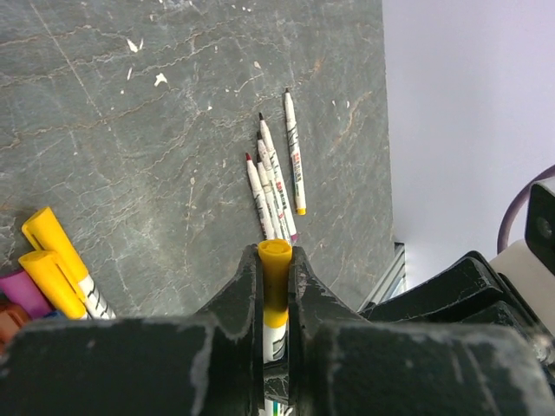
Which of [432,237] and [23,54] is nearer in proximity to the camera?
[23,54]

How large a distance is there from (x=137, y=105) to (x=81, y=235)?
0.284 feet

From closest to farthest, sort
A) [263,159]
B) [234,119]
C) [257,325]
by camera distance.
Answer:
1. [257,325]
2. [234,119]
3. [263,159]

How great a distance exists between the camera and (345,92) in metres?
0.472

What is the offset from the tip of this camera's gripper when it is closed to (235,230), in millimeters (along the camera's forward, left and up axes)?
(145, 39, -1)

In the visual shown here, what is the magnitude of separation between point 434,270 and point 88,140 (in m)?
0.722

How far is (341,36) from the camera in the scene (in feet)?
1.487

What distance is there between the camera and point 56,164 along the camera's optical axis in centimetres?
17.6

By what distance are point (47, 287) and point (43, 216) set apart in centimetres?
3.5

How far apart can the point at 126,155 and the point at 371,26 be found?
0.491 meters

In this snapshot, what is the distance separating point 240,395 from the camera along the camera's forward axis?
6.4 cm

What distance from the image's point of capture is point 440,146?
64.3cm

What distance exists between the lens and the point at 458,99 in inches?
23.64

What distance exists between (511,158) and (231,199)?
0.543 meters

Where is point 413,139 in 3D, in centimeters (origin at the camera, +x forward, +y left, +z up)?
(66.2, -25.6, 13.4)

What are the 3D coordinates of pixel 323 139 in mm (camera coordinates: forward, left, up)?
(425, -51, 86)

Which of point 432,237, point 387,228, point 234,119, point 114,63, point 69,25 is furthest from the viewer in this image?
point 432,237

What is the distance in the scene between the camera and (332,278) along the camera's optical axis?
462mm

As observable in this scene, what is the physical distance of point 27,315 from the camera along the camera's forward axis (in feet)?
0.519

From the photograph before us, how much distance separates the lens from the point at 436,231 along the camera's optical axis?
0.704 m

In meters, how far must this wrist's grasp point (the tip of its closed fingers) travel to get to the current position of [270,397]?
0.074

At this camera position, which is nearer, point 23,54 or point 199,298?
point 23,54

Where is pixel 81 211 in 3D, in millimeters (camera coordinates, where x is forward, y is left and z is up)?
(187, 112, -2)

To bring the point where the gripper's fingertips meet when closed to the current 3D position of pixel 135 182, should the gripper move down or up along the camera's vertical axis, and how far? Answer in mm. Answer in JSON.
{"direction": "up", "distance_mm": 35}

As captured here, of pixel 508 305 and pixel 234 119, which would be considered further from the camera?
pixel 234 119

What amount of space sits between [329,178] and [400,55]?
345 millimetres

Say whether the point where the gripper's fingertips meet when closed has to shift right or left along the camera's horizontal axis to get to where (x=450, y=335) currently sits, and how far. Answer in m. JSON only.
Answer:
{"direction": "right", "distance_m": 0.019}
